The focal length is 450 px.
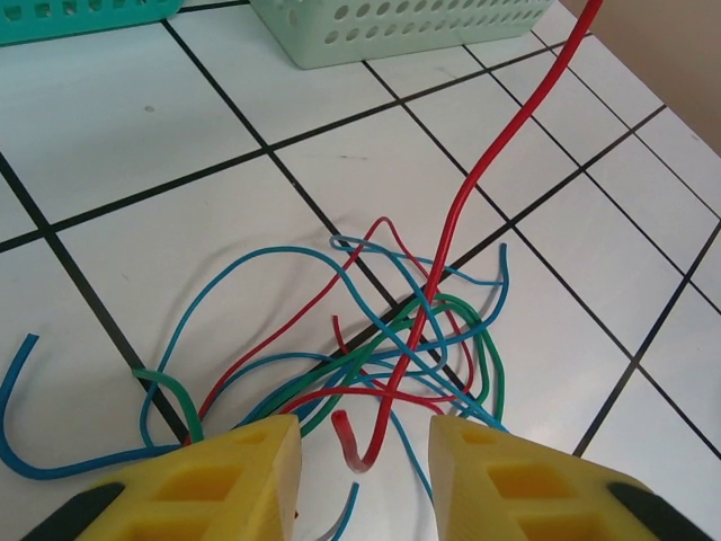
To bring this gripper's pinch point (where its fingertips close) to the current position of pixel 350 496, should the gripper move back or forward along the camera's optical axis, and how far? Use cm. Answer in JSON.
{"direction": "forward", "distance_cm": 6.3}

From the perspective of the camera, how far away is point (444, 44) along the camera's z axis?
12.34 inches

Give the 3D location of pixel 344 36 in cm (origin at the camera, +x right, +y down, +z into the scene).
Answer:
(-0.8, -13.0, 24.4)

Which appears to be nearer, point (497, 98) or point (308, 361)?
point (308, 361)

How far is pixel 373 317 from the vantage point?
183 millimetres

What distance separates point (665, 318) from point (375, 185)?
7.65 inches

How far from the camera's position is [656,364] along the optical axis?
0.804ft

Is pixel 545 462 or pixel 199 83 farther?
pixel 199 83

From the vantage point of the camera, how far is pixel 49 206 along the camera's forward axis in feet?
0.544

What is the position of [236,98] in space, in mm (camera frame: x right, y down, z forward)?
(-62, -88, 225)

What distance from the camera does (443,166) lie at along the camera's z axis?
0.848 feet

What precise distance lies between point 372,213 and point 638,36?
422 mm

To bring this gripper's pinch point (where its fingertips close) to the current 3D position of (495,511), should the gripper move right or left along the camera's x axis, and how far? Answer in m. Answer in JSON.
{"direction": "right", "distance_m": 0.017}

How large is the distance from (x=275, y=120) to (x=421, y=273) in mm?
108

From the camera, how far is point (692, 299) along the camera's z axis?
0.286 metres

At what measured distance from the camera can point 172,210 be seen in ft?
0.603

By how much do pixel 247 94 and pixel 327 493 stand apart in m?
0.190

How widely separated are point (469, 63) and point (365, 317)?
22.9 centimetres

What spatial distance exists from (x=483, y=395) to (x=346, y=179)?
0.400 ft

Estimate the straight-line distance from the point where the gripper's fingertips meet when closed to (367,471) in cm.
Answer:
7.9

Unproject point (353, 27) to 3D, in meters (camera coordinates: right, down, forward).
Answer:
(-0.003, -0.134, 0.242)

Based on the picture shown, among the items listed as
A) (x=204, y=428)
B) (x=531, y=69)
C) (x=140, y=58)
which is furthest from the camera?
(x=531, y=69)

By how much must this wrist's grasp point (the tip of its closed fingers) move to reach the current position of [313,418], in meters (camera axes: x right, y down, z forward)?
(-0.018, 0.019, 0.070)

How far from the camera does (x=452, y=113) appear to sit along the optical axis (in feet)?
0.939

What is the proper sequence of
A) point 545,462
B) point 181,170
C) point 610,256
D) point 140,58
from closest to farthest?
point 545,462
point 181,170
point 140,58
point 610,256

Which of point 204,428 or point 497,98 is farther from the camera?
point 497,98

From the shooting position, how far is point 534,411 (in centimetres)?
20.1
